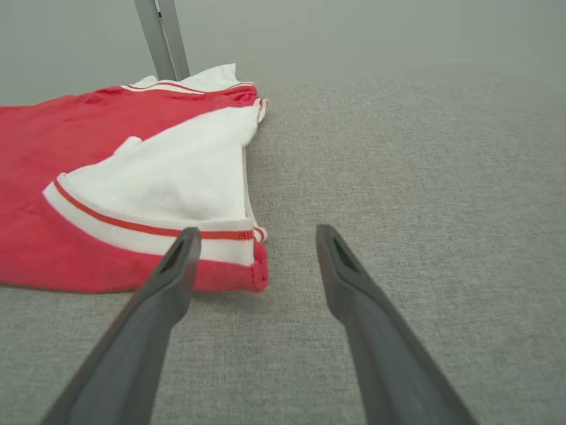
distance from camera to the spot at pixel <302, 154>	9 inches
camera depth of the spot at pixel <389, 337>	3 inches
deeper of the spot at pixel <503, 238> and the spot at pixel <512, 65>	the spot at pixel <512, 65>
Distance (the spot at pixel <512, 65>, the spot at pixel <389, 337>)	32 inches
